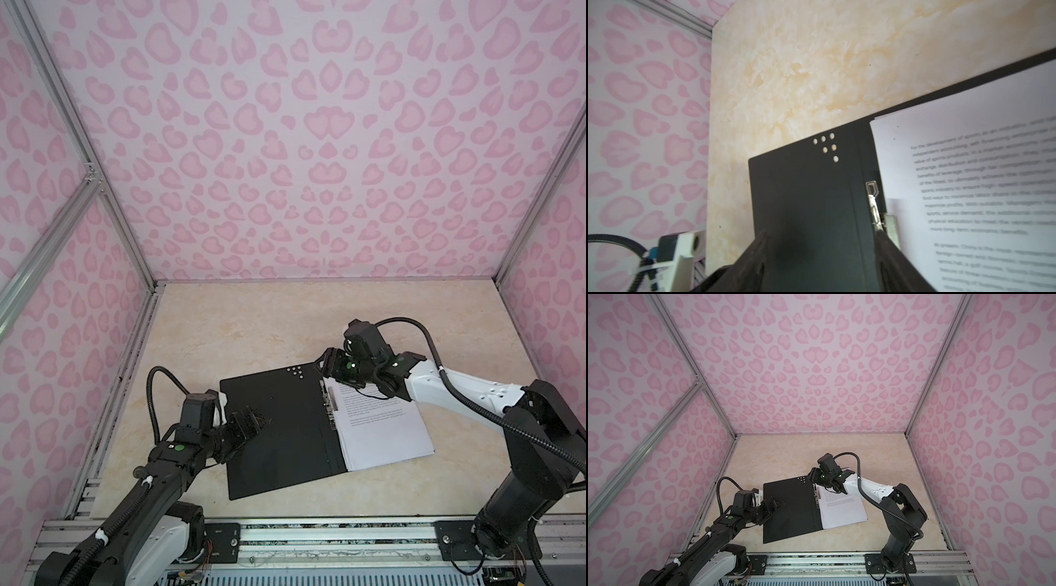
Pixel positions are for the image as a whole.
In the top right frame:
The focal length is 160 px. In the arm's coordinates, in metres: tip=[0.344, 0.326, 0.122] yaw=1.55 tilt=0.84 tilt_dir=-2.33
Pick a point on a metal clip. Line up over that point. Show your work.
Metal clip: at (873, 209)
Spot straight below the gripper: (881, 201)
Offset right in the picture ≈ -0.008 m
Offset up in the picture ≈ -0.009 m
Picture right, in the arm's axes = (cos(yaw), sin(yaw)) = (cos(1.55), sin(1.55)) = (0.021, 1.000)
Picture up, in the arm's axes = (-sin(yaw), cos(yaw)) = (-1.000, 0.021)
Move = offset right × picture right + offset up × picture up = -0.008 × (0.021, 1.000) + (-0.009) × (-1.000, 0.021) = (0.009, -0.008) m
New position = tip + move = (0.344, 0.326) + (0.009, -0.008) = (0.353, 0.318) m
Length of the move = √(0.009² + (-0.008)²) = 0.012 m
Already lined up (within 0.02 m)? 0.012 < 0.02, so yes
